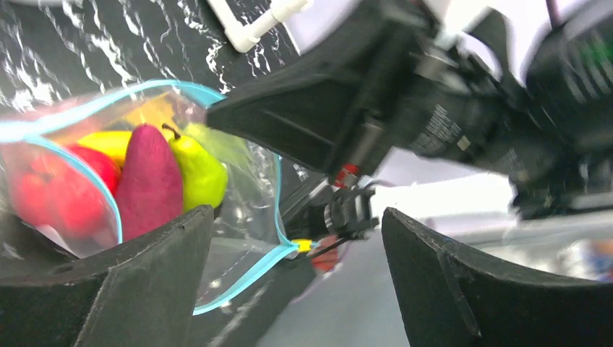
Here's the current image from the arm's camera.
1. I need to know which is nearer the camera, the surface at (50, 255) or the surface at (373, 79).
surface at (373, 79)
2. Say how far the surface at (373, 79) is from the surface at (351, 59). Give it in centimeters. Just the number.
1.4
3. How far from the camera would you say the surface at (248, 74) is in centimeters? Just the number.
57.6
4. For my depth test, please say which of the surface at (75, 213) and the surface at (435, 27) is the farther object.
surface at (75, 213)
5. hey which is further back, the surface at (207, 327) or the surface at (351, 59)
surface at (207, 327)
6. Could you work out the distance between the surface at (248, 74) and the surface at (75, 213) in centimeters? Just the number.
41.1
